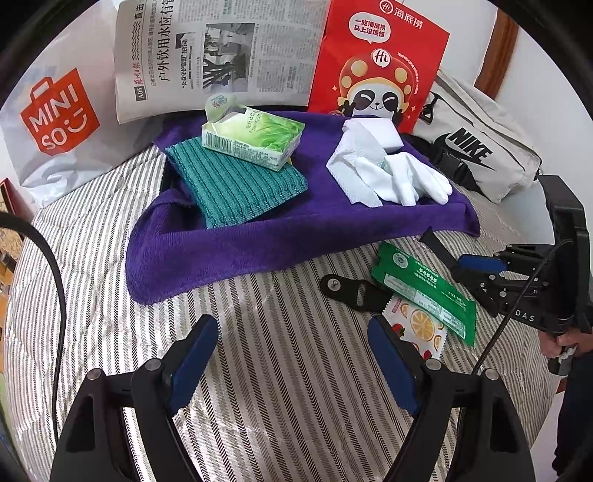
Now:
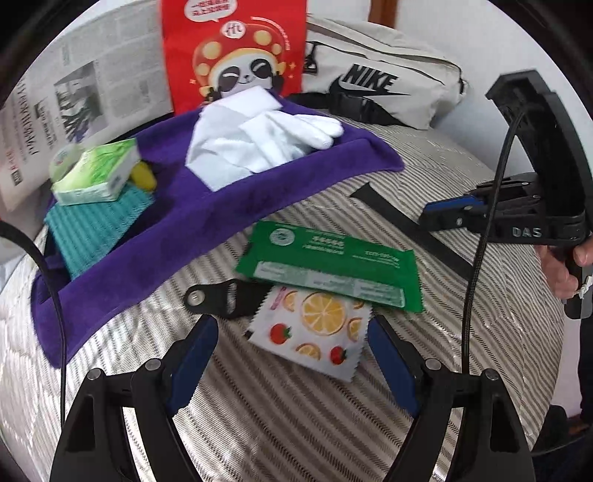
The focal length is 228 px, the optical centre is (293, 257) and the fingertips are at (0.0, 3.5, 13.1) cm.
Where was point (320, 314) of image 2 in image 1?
[421, 325]
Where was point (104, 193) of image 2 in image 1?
[272, 160]
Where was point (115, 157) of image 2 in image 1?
[291, 133]
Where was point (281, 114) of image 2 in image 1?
[416, 160]
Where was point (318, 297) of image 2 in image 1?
[420, 313]
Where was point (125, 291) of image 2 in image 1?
[267, 257]
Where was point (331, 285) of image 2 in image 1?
[428, 308]
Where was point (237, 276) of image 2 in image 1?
[367, 279]
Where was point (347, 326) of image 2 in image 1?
[434, 339]
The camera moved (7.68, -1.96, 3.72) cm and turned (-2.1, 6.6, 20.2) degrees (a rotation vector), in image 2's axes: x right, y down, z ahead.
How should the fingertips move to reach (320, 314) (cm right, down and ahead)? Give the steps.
In image 1: (421, 325)
Lens distortion: too large to triangulate
Depth ~ 12.7 cm
Right of the camera = (x - centre x) * depth / focal length = (320 - 293) * 12.7 / 228 = 1.5 cm
Down from the camera = (y - centre y) * depth / focal length = (314 - 257) * 12.7 / 228 = 3.2 cm
Offset = (right, down, depth) - fingertips = (1.5, 3.2, 12.7) - (0.0, 3.5, 13.1) = (1.5, -0.3, -0.4) cm
Would closing now pinch that exact spot? yes
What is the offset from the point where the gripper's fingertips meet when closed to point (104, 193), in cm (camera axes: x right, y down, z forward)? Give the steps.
In image 1: (272, 160)
Lens distortion: too large to triangulate
Depth ~ 11.7 cm
Right of the camera ~ -13.6 cm
Down from the camera ~ -4.6 cm
Offset = (right, down, depth) - fingertips = (-13.6, -4.6, 11.7) - (0.0, 3.5, 13.1) = (-13.6, -8.1, -1.4) cm
Would closing now pinch that exact spot? no
